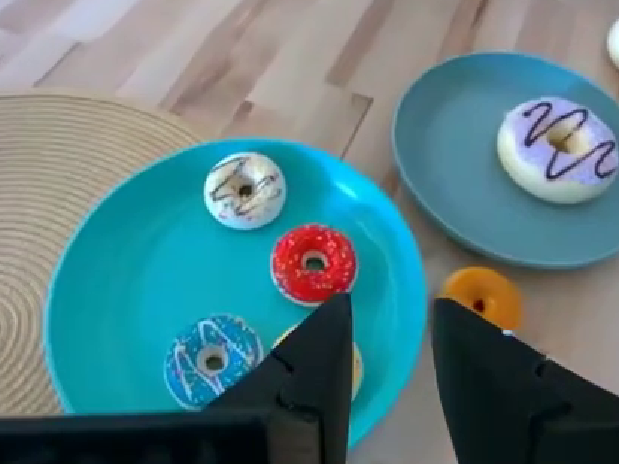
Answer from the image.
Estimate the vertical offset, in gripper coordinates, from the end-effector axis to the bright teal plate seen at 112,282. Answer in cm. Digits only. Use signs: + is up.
-6.2
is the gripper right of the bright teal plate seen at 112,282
yes
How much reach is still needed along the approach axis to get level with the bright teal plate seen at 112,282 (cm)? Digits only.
14.8
